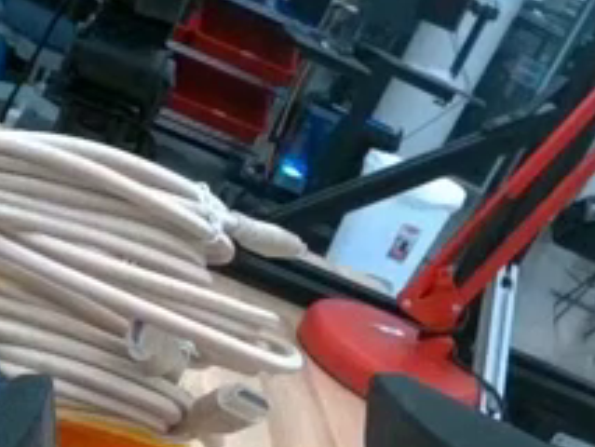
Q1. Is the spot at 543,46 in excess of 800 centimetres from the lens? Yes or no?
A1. No

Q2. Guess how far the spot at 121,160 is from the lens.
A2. 31.5 centimetres

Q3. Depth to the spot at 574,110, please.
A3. 73.9 centimetres

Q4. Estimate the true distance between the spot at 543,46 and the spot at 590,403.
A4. 405.4 centimetres

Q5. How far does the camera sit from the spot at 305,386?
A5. 65.8 centimetres

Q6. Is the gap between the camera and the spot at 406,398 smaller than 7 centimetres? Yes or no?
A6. No

